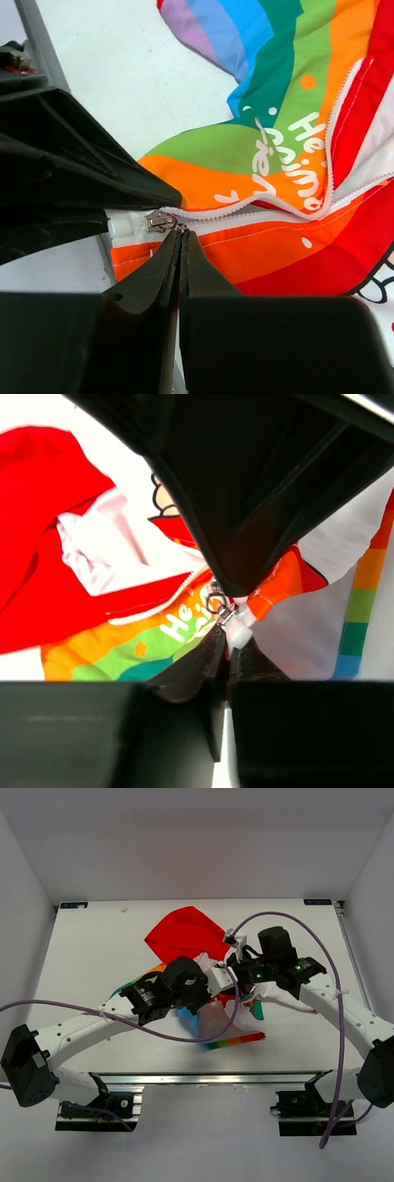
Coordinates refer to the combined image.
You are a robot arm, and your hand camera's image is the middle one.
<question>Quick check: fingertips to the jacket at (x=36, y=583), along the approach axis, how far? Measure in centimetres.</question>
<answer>Estimated 15.8 centimetres.</answer>
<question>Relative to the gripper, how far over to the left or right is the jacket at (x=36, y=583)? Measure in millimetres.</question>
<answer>Approximately 233 millimetres left.</answer>
